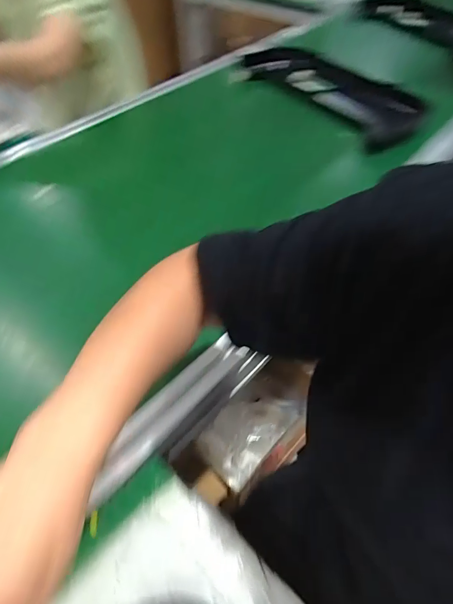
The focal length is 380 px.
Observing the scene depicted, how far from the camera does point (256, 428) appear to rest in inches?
40.58

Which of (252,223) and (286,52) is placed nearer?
(252,223)

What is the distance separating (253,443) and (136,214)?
665 mm

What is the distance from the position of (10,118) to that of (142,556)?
1.10 meters

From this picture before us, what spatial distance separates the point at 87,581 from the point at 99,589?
1.2cm

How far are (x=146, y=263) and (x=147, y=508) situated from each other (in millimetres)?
686

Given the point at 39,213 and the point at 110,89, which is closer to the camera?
the point at 39,213

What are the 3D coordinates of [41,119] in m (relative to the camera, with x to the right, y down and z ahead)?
(-0.517, -0.510, 1.065)

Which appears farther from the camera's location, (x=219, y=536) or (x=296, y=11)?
(x=296, y=11)

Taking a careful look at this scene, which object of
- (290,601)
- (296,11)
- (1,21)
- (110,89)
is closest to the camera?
(290,601)

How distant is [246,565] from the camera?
1.065 feet

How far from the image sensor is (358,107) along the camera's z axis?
84.3 centimetres

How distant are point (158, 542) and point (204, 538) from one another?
0.138 feet

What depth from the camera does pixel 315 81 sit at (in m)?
0.93

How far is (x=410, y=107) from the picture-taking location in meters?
0.80

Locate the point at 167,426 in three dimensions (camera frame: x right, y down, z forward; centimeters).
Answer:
(-6.4, 13.5, 41.2)

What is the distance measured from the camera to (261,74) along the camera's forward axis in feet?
3.35

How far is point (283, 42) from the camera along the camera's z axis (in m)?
1.25

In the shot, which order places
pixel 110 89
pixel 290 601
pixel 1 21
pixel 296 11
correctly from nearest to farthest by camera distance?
1. pixel 290 601
2. pixel 1 21
3. pixel 110 89
4. pixel 296 11

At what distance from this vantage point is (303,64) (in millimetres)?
981

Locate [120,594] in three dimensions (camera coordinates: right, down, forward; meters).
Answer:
(-0.088, 0.242, 0.314)

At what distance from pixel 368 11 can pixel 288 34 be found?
29.5 cm

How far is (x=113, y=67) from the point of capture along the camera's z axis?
3.658 ft
